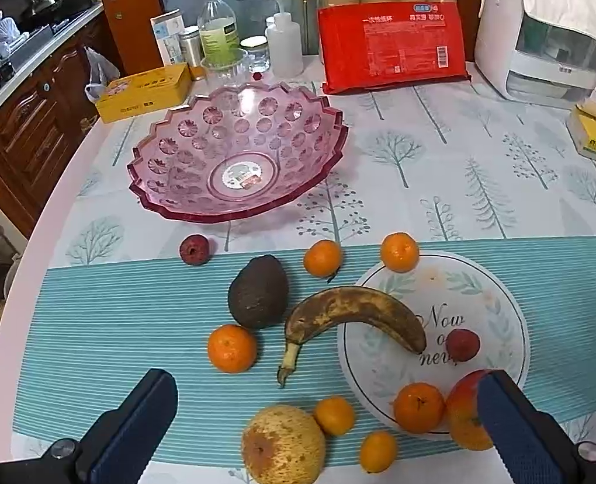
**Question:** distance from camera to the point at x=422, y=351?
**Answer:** 12.2 inches

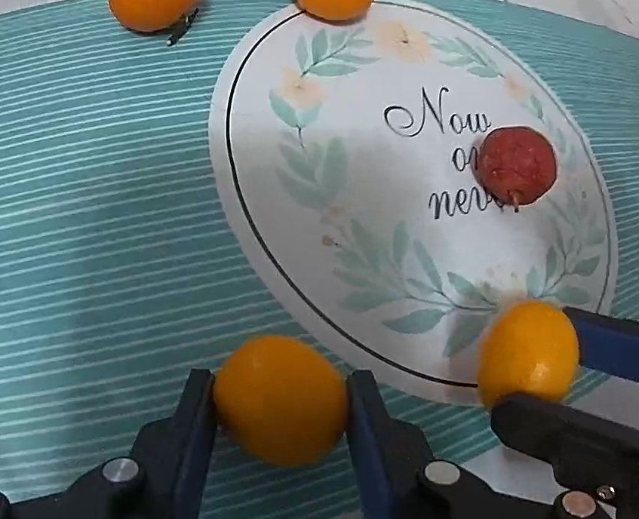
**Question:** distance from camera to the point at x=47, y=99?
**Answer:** 5.8 inches

